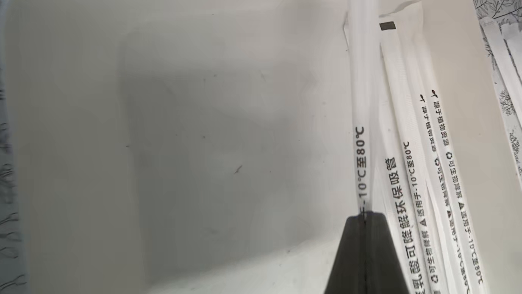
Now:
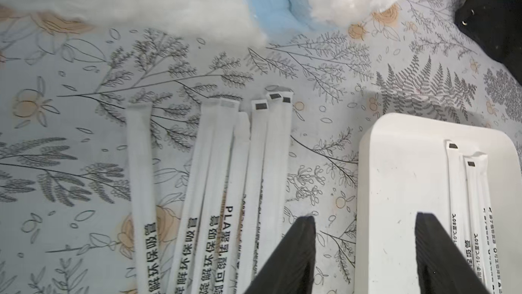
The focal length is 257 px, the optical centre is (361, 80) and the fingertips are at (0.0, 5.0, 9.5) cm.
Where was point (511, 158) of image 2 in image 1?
out of view
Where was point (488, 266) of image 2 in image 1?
[437, 184]
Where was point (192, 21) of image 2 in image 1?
out of view
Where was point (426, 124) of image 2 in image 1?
out of view
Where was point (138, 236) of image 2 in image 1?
out of view
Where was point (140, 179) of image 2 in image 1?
out of view
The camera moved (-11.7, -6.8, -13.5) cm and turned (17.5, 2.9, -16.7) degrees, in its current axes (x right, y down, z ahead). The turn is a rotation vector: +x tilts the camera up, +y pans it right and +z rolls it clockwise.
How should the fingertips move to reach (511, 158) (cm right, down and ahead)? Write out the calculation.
Match in image 1: out of view, so can't triangulate
Estimated depth ≈ 28.7 cm
Right of the camera ≈ 16.8 cm
Down from the camera ≈ 8.2 cm
Offset = (right, down, depth) - fingertips = (16.8, 8.2, 28.7) - (0.0, 5.0, 9.5) = (16.8, 3.2, 19.2) cm
Between the fingers? no
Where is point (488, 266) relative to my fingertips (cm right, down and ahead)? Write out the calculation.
Match in image 1: (437, 184)
Lens distortion: small
Without the rotation = (437, 184) rotated by (-17.5, -2.9, 16.7) degrees = (385, 310)
Disparity in x = 385 - 488 = -103 px
Pixels from centre = 385 - 361 = 24 px
Depth = (focal length · move right - pixels from centre · move ahead) / disparity = (257 · (-11.7) - 24 · (-13.5)) / (-103) = (-3006.9 - (-324)) / (-103) = -2682.9 / (-103) = 26.0 cm
Right of the camera ≈ 12.9 cm
Down from the camera ≈ 17.6 cm
Offset = (right, down, depth) - fingertips = (12.9, 17.6, 26.0) - (0.0, 5.0, 9.5) = (12.9, 12.6, 16.5) cm
Between the fingers? no
